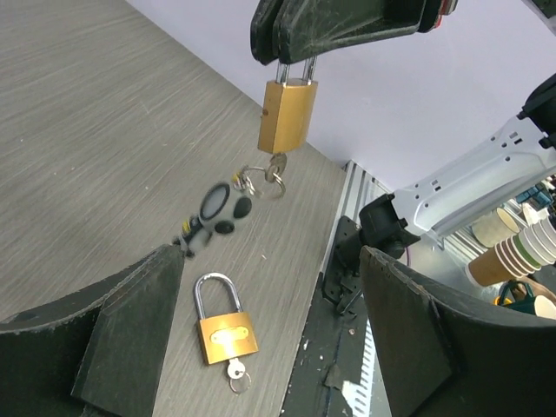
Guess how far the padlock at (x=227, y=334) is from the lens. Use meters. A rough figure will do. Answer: ~0.39 m
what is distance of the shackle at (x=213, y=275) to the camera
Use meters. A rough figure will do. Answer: ~0.44 m
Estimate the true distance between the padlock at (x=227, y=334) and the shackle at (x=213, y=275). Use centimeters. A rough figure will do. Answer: ~8 cm
